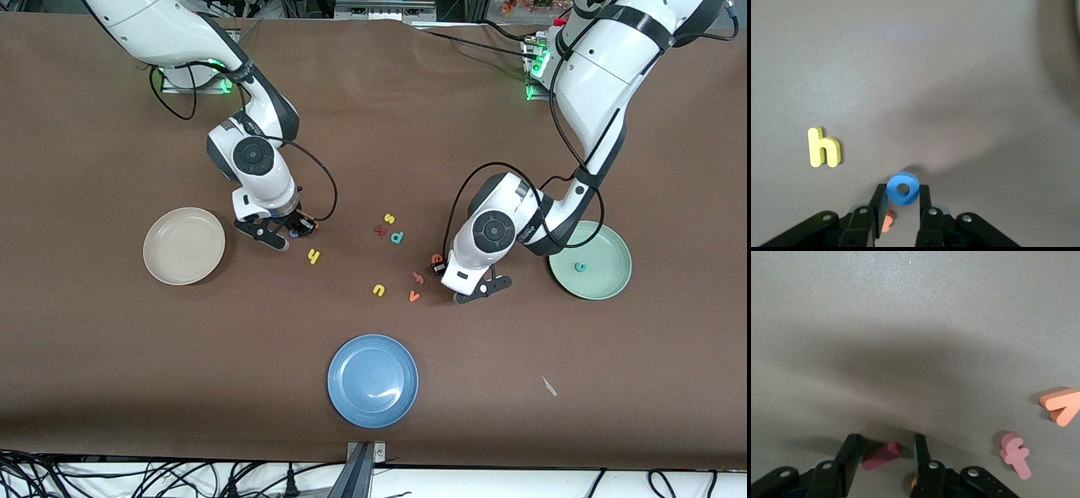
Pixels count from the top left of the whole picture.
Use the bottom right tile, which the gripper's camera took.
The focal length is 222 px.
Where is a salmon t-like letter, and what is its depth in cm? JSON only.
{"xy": [1015, 454], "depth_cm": 14.7}
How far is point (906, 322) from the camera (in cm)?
13.6
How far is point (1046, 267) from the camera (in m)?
0.128
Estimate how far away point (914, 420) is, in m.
0.150
